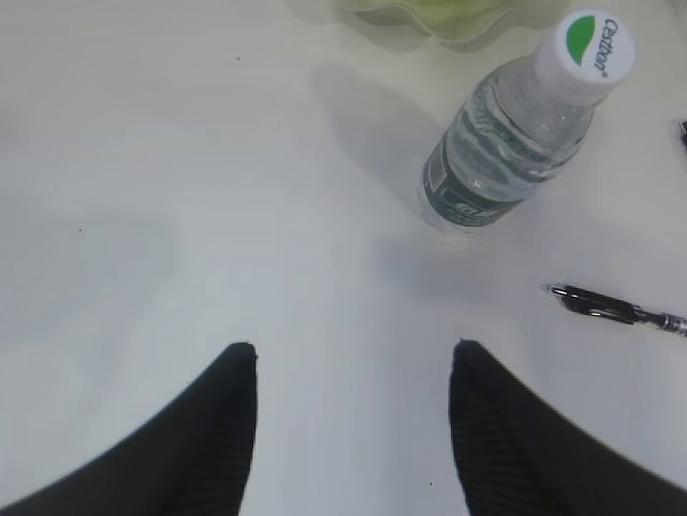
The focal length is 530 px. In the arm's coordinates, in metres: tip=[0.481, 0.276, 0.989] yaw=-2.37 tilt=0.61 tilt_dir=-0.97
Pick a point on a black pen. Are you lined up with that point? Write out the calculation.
Black pen: pixel (583, 301)
Where the gripper would land, going straight down: (309, 370)
Gap right in the picture ≈ 0.178 m
Gap up in the picture ≈ 0.045 m
Picture right, in the arm's axes = (cos(yaw), sin(yaw)) = (cos(-2.37), sin(-2.37)) = (-0.717, -0.697)
Picture up, in the arm's axes = (-sin(yaw), cos(yaw)) = (0.697, -0.717)
Move = gap right · picture right + gap up · picture up = 0.178 · (-0.717, -0.697) + 0.045 · (0.697, -0.717) = (-0.096, -0.156) m
Goal = tip + move = (0.481, 0.276) + (-0.096, -0.156) = (0.385, 0.120) m
Distance to move = √((-0.096)² + (-0.156)²) = 0.183 m
Lined up (within 0.02 m)? 0.183 ≥ 0.02, so no
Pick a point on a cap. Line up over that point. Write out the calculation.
Cap: pixel (583, 59)
Where the gripper would land, going straight down: (309, 370)
Gap right in the picture ≈ 0.086 m
Gap up in the picture ≈ 0.110 m
Picture right, in the arm's axes = (cos(yaw), sin(yaw)) = (cos(-2.37), sin(-2.37)) = (-0.717, -0.697)
Picture up, in the arm's axes = (-sin(yaw), cos(yaw)) = (0.697, -0.717)
Move = gap right · picture right + gap up · picture up = 0.086 · (-0.717, -0.697) + 0.110 · (0.697, -0.717) = (0.015, -0.139) m
Goal = tip + move = (0.481, 0.276) + (0.015, -0.139) = (0.496, 0.137) m
Distance to move = √(0.015² + (-0.139)²) = 0.140 m
Lined up before moving (within 0.02 m)? 0.140 ≥ 0.02, so no
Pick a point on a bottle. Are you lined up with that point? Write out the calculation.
Bottle: pixel (521, 126)
Where the gripper would land, going straight down: (309, 370)
Gap right in the picture ≈ 0.081 m
Gap up in the picture ≈ 0.104 m
Picture right, in the arm's axes = (cos(yaw), sin(yaw)) = (cos(-2.37), sin(-2.37)) = (-0.717, -0.697)
Picture up, in the arm's axes = (-sin(yaw), cos(yaw)) = (0.697, -0.717)
Move = gap right · picture right + gap up · picture up = 0.081 · (-0.717, -0.697) + 0.104 · (0.697, -0.717) = (0.014, -0.131) m
Goal = tip + move = (0.481, 0.276) + (0.014, -0.131) = (0.495, 0.145) m
Distance to move = √(0.014² + (-0.131)²) = 0.132 m
Lined up (within 0.02 m)? 0.132 ≥ 0.02, so no
